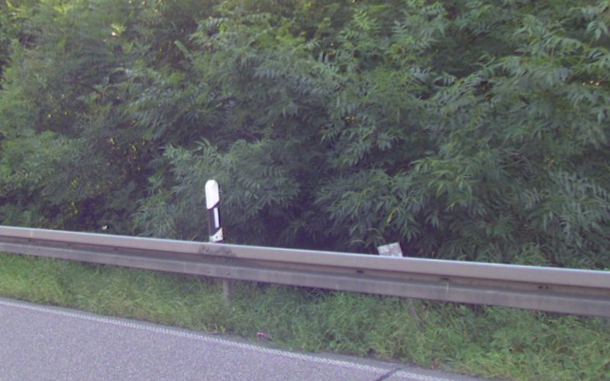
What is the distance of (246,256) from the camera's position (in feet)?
22.8

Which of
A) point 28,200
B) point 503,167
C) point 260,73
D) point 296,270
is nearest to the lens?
point 296,270

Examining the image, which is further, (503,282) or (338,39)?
(338,39)

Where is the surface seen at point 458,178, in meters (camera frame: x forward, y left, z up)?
(6.92, -1.23, 0.11)

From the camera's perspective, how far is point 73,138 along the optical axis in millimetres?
11002

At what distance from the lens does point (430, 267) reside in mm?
6205

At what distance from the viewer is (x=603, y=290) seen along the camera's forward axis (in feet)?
19.0

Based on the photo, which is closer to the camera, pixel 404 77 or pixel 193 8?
pixel 404 77

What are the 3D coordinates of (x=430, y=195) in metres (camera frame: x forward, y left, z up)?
(6.98, -1.01, -0.04)

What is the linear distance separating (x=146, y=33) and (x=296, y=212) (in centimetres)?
382

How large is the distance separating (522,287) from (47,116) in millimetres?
7739

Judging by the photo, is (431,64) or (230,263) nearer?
(230,263)

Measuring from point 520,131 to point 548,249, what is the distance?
1.03 meters

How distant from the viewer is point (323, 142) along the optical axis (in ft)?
27.3

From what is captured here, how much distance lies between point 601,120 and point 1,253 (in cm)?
617

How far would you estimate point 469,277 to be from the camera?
6177mm

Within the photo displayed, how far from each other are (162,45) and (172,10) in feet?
1.66

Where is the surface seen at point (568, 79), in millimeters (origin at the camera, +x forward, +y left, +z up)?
(7295, -2182, 943)

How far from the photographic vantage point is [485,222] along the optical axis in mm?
7118

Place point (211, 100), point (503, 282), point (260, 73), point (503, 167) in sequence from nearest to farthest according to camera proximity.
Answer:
point (503, 282) < point (503, 167) < point (260, 73) < point (211, 100)

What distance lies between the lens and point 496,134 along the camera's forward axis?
23.5 ft

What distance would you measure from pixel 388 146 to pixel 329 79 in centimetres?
83

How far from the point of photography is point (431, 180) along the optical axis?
747cm
